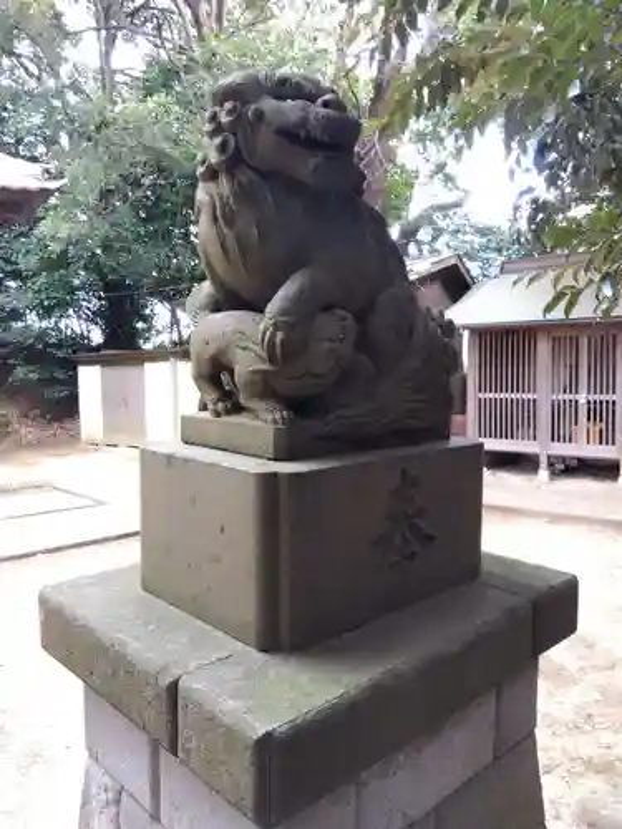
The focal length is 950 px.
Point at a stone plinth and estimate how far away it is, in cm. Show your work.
Location: (307, 536)
Endpoints: (141, 552), (480, 523)
Span in pixels = √((480 − 141)² + (552 − 523)²) = 340 px
True span ≈ 88.2 cm
Depth = focal length × true span / span in pixels = 950 × 88.2 / 340 = 246.4 cm
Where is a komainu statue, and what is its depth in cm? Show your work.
Location: (306, 274)
Endpoints: (236, 75), (362, 440)
Span in pixels = √((362 − 236)² + (440 − 75)²) = 386 px
True span ≈ 102.3 cm
Depth = focal length × true span / span in pixels = 950 × 102.3 / 386 = 251.8 cm
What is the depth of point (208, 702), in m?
2.165
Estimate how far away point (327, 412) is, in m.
2.537
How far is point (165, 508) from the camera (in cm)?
262.6
